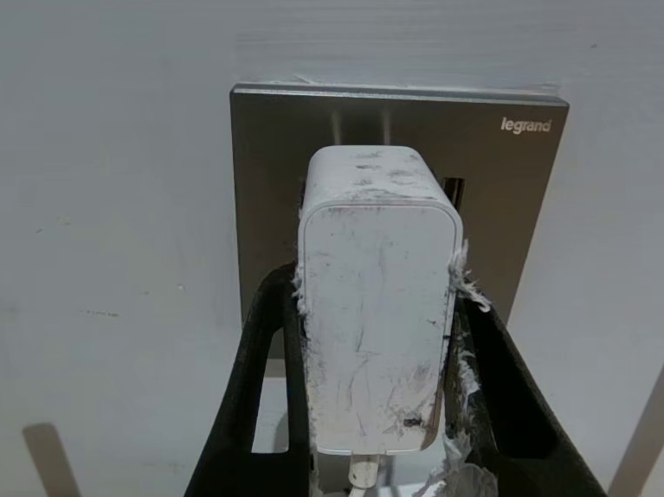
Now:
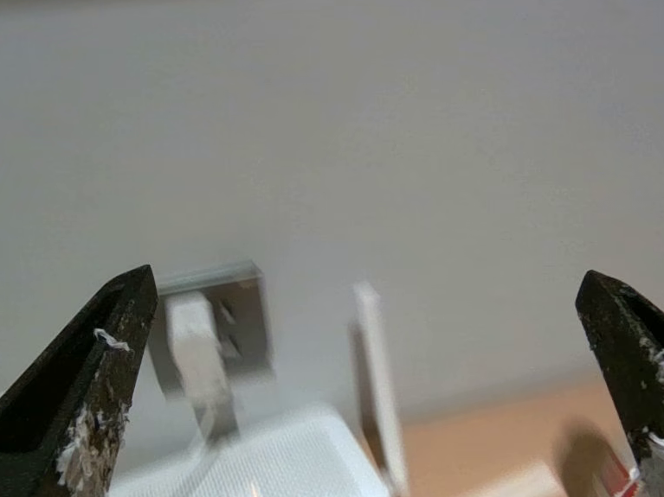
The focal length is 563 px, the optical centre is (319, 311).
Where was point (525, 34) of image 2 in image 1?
out of view
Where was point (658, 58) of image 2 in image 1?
out of view
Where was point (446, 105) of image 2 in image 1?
out of view
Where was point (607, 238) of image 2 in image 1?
out of view
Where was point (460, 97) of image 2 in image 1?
out of view
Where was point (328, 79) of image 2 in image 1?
out of view
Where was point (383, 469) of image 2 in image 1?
out of view
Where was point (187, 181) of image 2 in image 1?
out of view
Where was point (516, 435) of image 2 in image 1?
out of view
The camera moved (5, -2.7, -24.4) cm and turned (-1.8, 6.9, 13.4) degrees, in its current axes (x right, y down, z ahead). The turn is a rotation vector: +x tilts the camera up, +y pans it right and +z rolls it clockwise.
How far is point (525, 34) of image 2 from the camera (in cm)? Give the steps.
In image 1: out of view, so can't triangulate
Depth ~ 39.2 cm
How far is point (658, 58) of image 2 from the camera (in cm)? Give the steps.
In image 1: out of view, so can't triangulate
Depth ~ 43.0 cm
